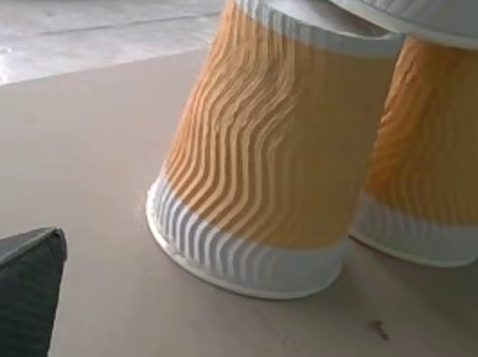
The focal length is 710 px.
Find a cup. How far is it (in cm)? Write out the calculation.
Location: (254, 194)
Opposite edges: (188, 100), (363, 171)
Size in pixels = √((363 − 188)² + (171 − 100)²) = 189 px
Real size ≈ 5.7 cm
Distance from the camera = focal length × real size ÷ size in pixels = 710 × 5.7 ÷ 189 = 21.4 cm
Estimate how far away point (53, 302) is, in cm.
9.7
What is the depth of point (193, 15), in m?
0.39
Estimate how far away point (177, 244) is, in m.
0.22
